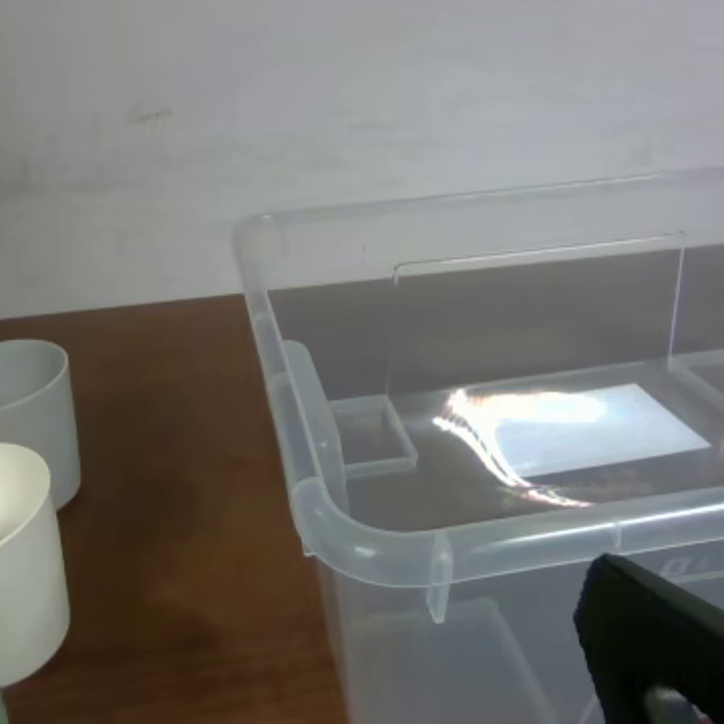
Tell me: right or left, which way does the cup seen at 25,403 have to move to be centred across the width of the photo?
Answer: Right
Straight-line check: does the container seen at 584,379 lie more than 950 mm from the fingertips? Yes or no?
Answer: No
